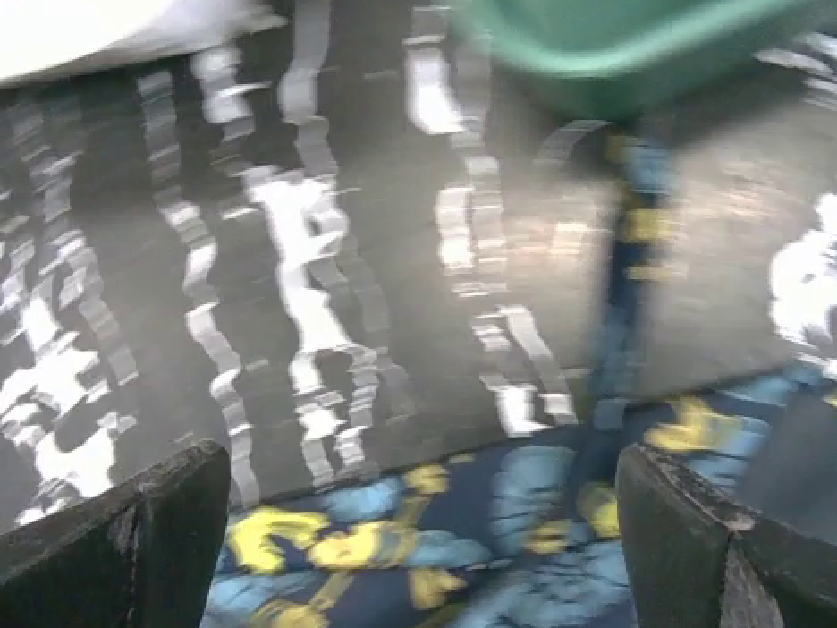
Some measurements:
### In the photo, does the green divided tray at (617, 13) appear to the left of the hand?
No

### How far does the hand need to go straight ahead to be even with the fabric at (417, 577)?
Something like 2.6 cm.

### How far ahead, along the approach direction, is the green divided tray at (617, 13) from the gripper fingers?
Looks like 14.1 cm.

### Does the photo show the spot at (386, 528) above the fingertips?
No.

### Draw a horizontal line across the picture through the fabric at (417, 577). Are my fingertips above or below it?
In the picture, the fingertips are above the fabric at (417, 577).

